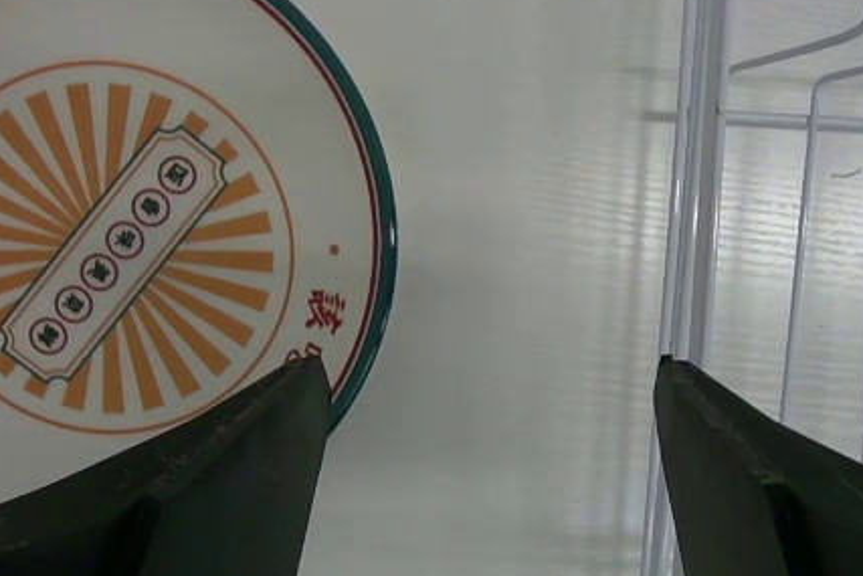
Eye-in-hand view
the orange-striped plate at 91,227 distance from lens (centimetres): 26.2
the orange-striped plate at 91,227 left/right from fingers (centimetres): 13.6 to the left
